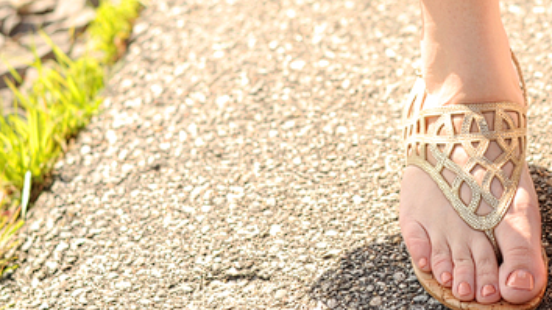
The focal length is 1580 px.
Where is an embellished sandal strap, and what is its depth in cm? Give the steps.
Position in the image: (473, 151)
Endpoints: (421, 80), (499, 253)
Apparent size = √((499 - 421)² + (253 - 80)²) = 190 px
Physical size ≈ 12.9 cm
Depth = focal length × physical size / apparent size = 1580 × 12.9 / 190 = 107.3 cm
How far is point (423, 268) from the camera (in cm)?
105.8
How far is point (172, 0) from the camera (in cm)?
142.0
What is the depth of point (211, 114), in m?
1.258
